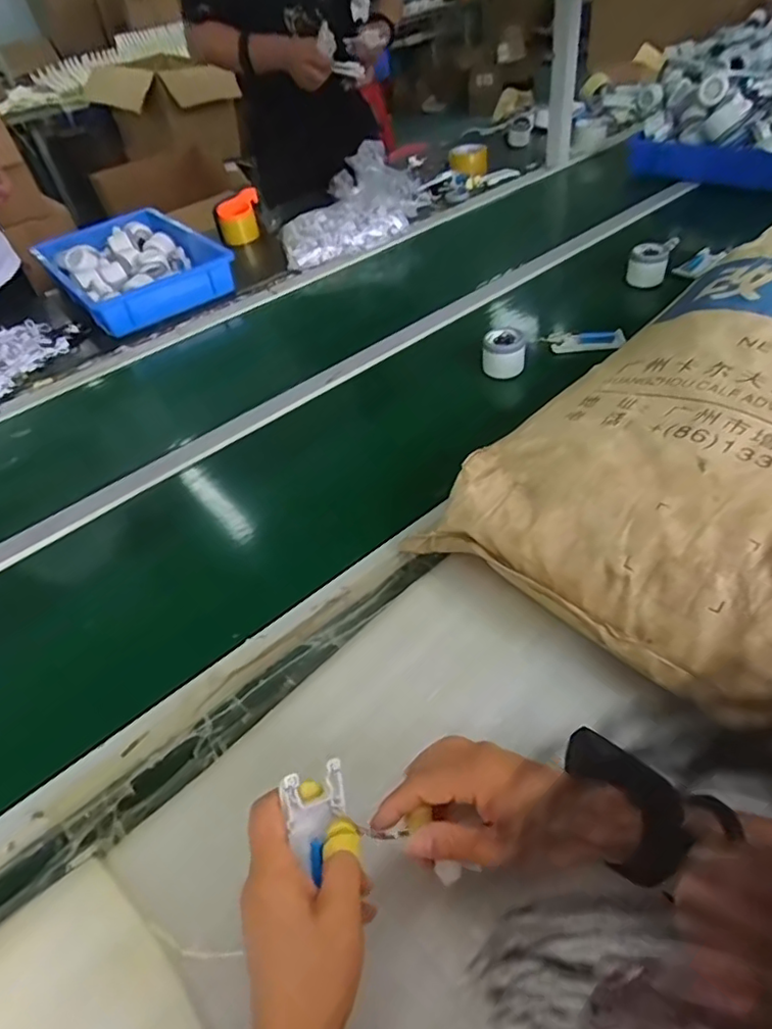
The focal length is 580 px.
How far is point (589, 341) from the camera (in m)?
0.861
